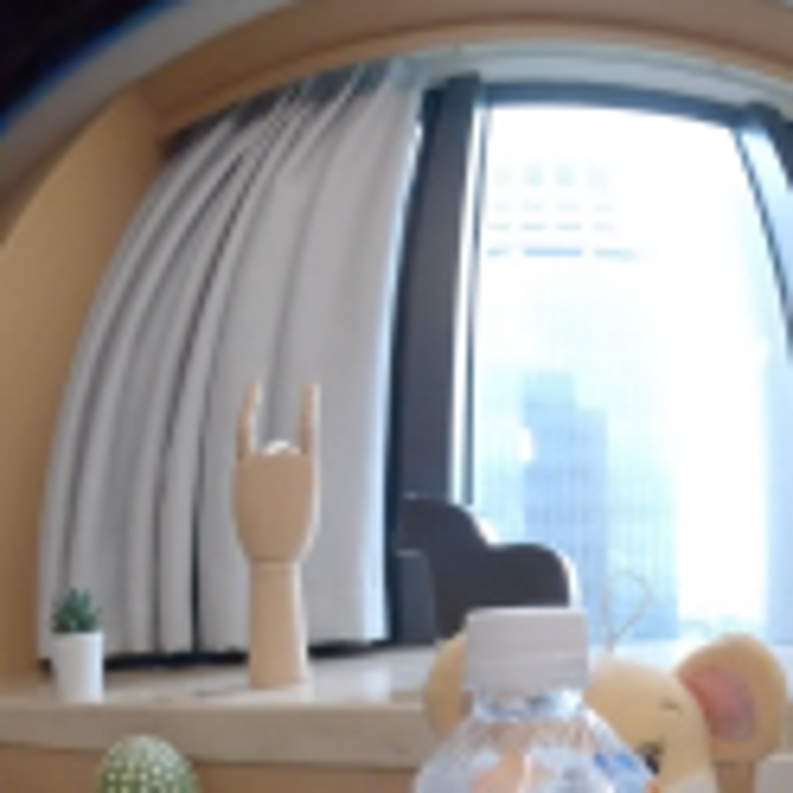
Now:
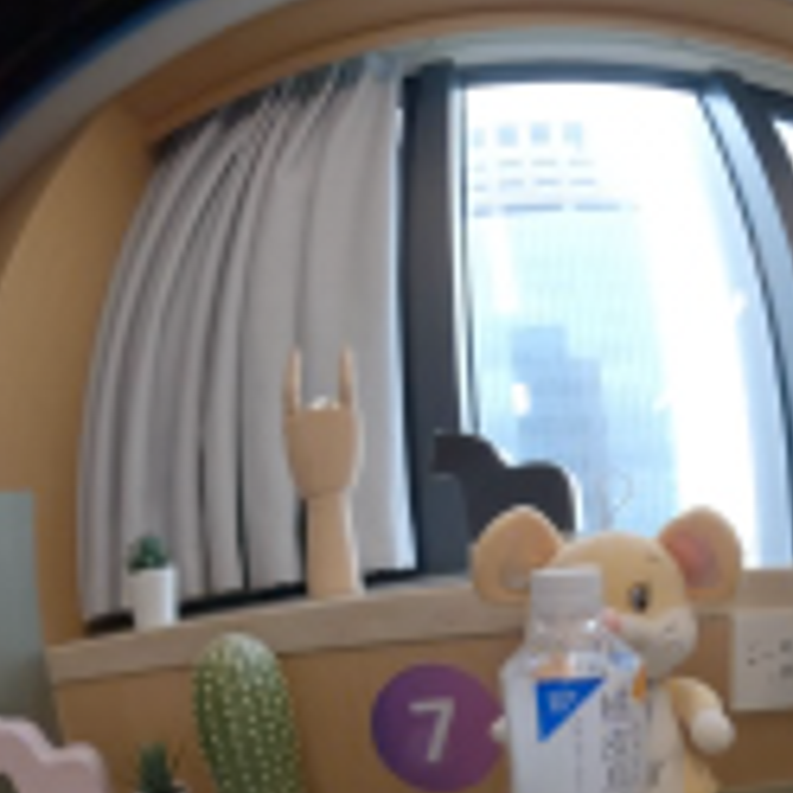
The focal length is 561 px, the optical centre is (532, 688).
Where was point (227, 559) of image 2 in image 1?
[178, 615]
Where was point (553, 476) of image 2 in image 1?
[543, 559]
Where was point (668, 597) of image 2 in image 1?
[687, 758]
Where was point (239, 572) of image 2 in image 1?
[190, 631]
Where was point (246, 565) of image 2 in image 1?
[197, 625]
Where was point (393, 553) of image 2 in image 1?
[361, 623]
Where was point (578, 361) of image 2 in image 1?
[588, 411]
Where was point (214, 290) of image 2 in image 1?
[194, 306]
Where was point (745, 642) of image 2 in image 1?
[770, 790]
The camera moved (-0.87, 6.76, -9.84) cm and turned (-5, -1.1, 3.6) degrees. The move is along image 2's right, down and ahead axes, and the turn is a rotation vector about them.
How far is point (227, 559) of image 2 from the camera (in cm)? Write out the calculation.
Same point in image 1: (178, 615)
Lens distortion: too large to triangulate
Estimated depth ≈ 71.0 cm
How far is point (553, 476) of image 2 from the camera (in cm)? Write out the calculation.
Same point in image 1: (543, 559)
Lens distortion: too large to triangulate
Estimated depth ≈ 48.4 cm
